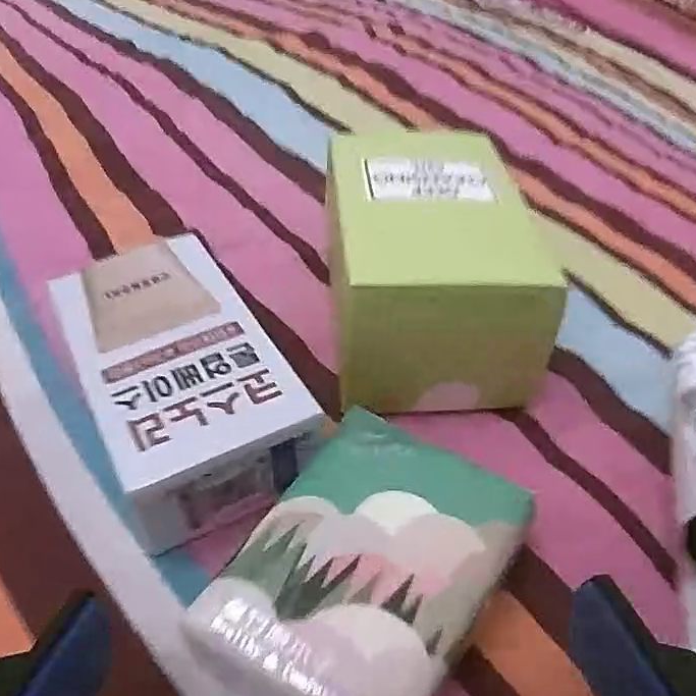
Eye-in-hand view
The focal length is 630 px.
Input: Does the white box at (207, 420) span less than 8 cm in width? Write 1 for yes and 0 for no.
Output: 1
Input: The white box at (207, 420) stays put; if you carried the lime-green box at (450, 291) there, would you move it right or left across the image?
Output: Left
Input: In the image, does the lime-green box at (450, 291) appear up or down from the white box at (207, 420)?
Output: Up
